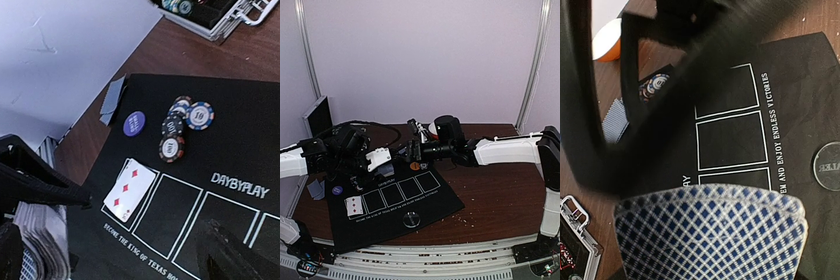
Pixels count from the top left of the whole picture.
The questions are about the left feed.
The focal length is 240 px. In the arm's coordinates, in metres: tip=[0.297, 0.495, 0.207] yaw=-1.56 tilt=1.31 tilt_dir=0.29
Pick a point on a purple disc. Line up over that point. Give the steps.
Purple disc: at (135, 123)
Going straight down, the gripper lands at: (239, 253)
Error right in the image: about -0.107 m
Error up in the image: about 0.241 m
Image right, in the arm's axes = (cos(yaw), sin(yaw)) = (cos(-1.56), sin(-1.56)) = (0.011, -1.000)
Image up, in the arm's axes = (-sin(yaw), cos(yaw)) = (1.000, 0.011)
Move = error right * image right + error up * image up = -0.107 * (0.011, -1.000) + 0.241 * (1.000, 0.011) = (0.240, 0.110) m
Goal = tip + move = (0.297, 0.495) + (0.240, 0.110) = (0.537, 0.605) m
Length of the move = sqrt(0.240^2 + 0.110^2) = 0.264 m
Already lined up (within 0.02 m)? 0.264 >= 0.02, so no
